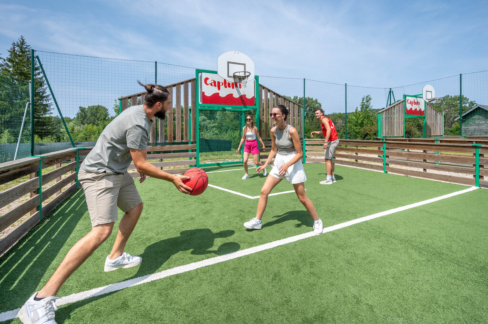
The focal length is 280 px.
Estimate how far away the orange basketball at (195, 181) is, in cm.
316.0
